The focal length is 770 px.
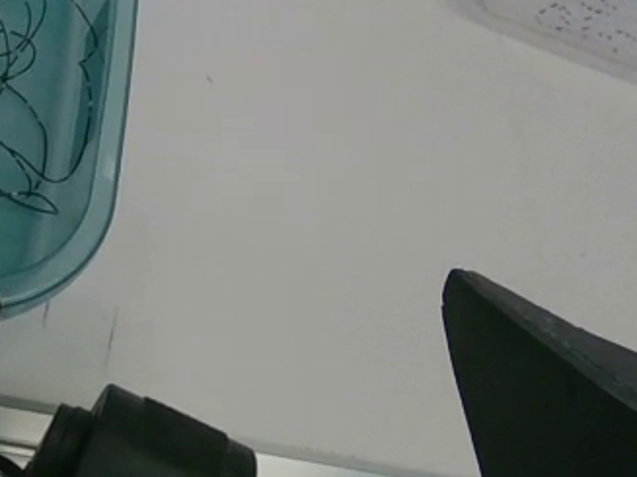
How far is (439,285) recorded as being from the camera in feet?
1.948

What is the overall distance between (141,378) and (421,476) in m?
0.192

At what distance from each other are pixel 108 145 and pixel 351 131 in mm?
258

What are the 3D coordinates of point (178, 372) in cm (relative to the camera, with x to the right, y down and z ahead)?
(-8.6, 8.2, 46.4)

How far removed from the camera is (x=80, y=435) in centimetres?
29.0

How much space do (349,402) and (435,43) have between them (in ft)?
1.259

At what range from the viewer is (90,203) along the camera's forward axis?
1.302 feet

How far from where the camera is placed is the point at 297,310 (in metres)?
0.524

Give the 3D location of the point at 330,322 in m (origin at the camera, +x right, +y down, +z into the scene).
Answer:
(0.007, 0.057, 0.533)

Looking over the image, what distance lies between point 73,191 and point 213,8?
0.260 metres

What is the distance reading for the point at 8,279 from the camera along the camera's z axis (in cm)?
36.0

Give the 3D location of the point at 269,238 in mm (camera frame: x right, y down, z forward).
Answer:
(-35, 0, 542)

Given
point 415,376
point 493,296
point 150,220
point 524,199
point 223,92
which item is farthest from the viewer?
point 524,199

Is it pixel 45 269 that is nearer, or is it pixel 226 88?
pixel 45 269

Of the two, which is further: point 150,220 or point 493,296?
point 150,220

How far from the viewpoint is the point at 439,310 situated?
582 millimetres

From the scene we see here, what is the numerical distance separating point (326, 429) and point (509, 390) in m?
0.384

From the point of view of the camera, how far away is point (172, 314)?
480 mm

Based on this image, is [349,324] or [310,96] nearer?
[349,324]

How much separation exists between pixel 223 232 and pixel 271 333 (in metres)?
0.078

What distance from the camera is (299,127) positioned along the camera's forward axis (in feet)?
1.987

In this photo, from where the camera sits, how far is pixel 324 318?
53.2 cm

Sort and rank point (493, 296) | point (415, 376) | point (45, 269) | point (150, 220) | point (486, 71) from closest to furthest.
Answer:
point (493, 296)
point (45, 269)
point (150, 220)
point (415, 376)
point (486, 71)
